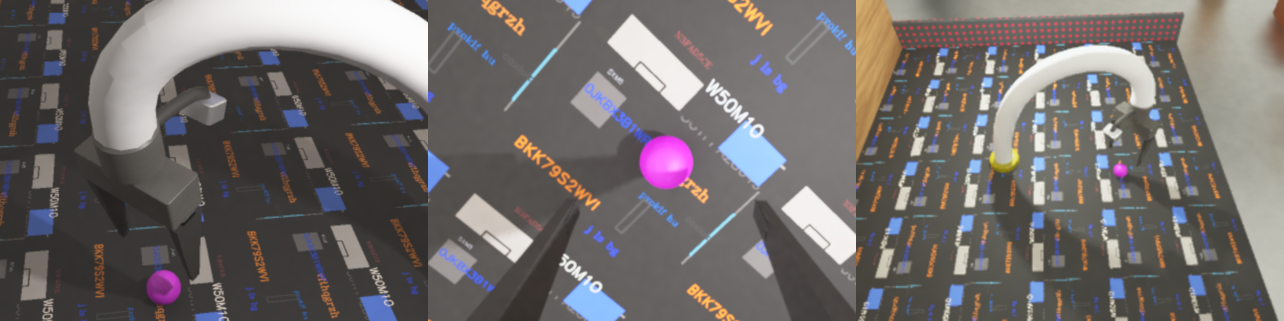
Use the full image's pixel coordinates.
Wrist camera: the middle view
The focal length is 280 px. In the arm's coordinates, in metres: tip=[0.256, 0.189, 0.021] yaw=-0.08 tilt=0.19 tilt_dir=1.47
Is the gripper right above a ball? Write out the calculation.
Ball: at (666, 162)
Spot straight below the gripper: (666, 179)
Error right in the image ≈ 0.000 m
Error up in the image ≈ 0.012 m
Image right, in the arm's axes = (cos(yaw), sin(yaw)) = (cos(-0.08), sin(-0.08)) = (0.997, -0.080)
Image up, in the arm's axes = (-sin(yaw), cos(yaw)) = (0.080, 0.997)
Move = error right × image right + error up × image up = 0.000 × (0.997, -0.080) + 0.012 × (0.080, 0.997) = (0.001, 0.012) m
Goal = tip + move = (0.256, 0.189) + (0.001, 0.012) = (0.257, 0.201) m
Length of the move = √(0.001² + 0.012²) = 0.012 m
Lined up (within 0.02 m)? 0.012 < 0.02, so yes
